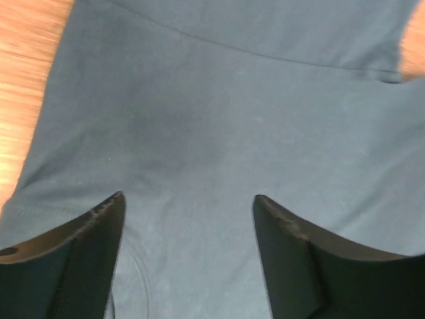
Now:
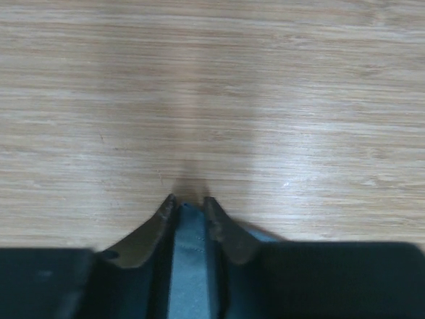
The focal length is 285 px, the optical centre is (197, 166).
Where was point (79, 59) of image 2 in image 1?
out of view
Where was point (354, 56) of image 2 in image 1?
out of view
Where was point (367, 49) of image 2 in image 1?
out of view
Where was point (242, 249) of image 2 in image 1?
on the gripper
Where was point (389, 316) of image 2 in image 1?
on the gripper
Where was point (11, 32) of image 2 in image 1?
out of view
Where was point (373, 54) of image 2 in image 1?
out of view
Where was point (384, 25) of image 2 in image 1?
out of view
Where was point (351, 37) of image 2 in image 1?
out of view
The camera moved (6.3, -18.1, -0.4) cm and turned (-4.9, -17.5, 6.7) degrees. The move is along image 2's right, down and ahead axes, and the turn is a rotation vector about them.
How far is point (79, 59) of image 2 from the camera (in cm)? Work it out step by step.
In image 1: out of view, so can't triangulate
Estimated depth ~ 12.8 cm
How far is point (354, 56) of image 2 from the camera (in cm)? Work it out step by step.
In image 1: out of view, so can't triangulate
Estimated depth ~ 12.9 cm
